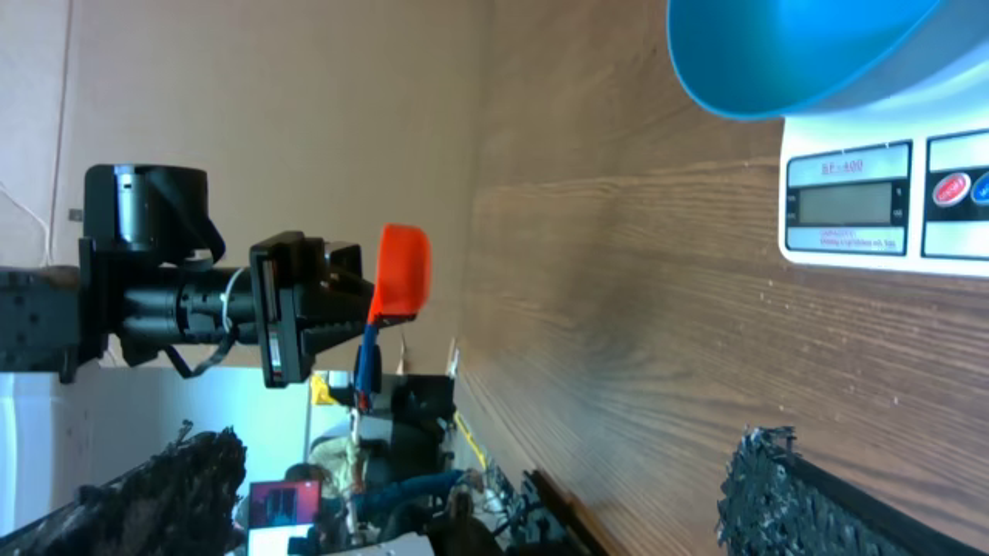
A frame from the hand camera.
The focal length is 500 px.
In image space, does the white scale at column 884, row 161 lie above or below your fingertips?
above
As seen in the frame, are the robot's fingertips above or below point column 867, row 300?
below
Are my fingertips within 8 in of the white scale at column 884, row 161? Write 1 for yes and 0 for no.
0
